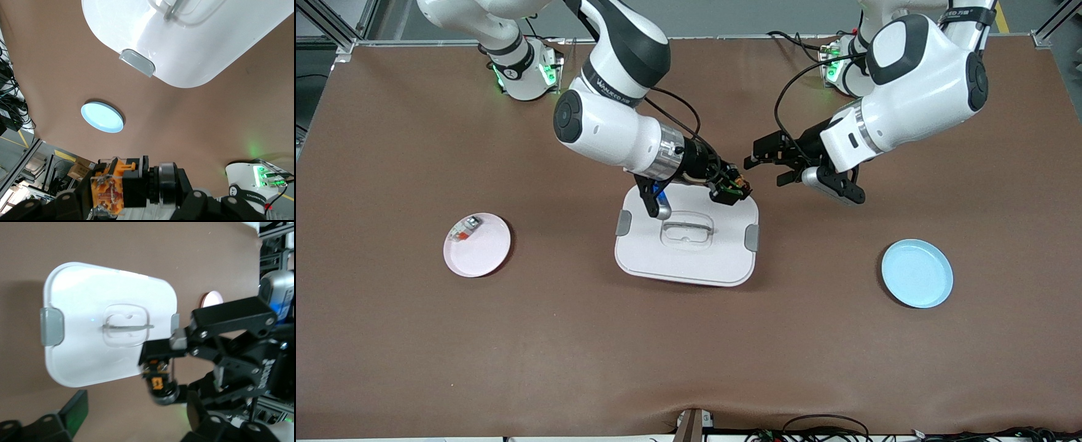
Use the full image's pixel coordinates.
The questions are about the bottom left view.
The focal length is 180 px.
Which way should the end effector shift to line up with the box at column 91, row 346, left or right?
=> left
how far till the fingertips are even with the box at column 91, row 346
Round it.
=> roughly 19cm
